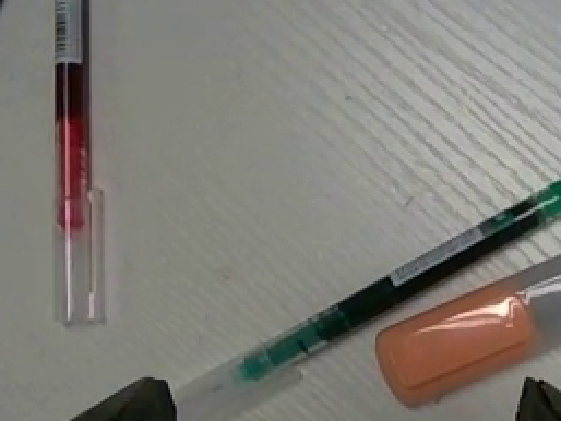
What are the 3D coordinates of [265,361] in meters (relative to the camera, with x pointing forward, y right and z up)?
(0.260, -0.004, -0.046)

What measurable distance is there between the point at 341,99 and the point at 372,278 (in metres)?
0.06

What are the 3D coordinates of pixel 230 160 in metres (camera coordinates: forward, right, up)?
(0.279, -0.015, 0.015)

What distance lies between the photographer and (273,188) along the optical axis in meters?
0.27

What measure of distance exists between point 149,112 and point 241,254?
0.06 metres

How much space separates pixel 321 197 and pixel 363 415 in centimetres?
6.9

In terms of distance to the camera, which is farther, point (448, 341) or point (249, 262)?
point (249, 262)

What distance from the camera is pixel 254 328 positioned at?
26.8cm

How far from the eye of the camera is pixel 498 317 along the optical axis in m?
0.23

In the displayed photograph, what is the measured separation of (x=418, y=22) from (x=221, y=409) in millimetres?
135

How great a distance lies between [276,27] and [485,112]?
0.07 m

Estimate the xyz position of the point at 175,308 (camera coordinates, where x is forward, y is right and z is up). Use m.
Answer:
(0.277, -0.033, -0.032)

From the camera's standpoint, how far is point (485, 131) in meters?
0.26

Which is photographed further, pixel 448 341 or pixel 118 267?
pixel 118 267

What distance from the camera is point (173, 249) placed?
0.28 m

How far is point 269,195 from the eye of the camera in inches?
10.77

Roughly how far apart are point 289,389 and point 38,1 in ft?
0.52

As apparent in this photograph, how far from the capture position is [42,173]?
0.975ft

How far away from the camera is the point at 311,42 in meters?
0.28

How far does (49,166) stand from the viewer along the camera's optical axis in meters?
0.30

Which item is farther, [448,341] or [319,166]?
[319,166]
